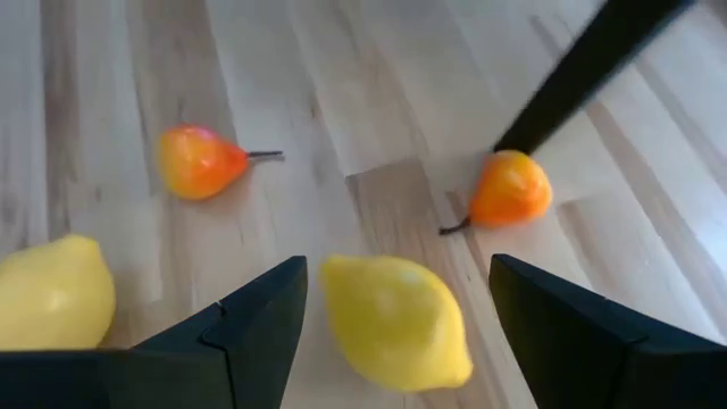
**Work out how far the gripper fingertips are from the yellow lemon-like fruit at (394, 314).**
Around 1.8 centimeters.

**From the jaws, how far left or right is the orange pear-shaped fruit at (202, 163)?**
Left: 8.0 centimeters.

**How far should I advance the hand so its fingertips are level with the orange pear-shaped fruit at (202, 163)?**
Around 5.2 centimeters.

